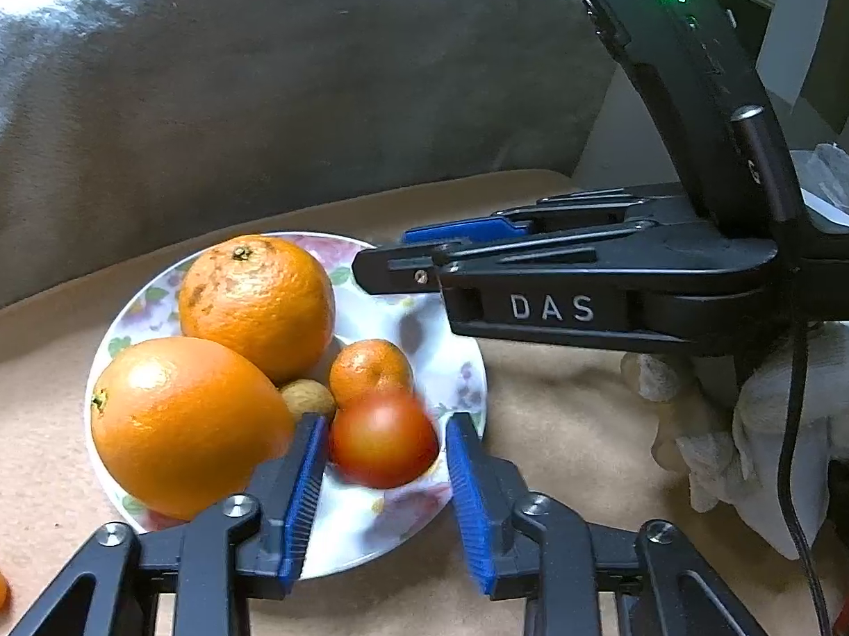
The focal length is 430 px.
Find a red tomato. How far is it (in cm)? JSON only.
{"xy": [385, 437], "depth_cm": 14.5}
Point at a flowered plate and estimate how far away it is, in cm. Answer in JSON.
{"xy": [358, 525], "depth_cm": 14.0}
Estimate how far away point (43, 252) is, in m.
0.179
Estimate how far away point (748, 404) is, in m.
0.082
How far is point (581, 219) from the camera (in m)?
0.147
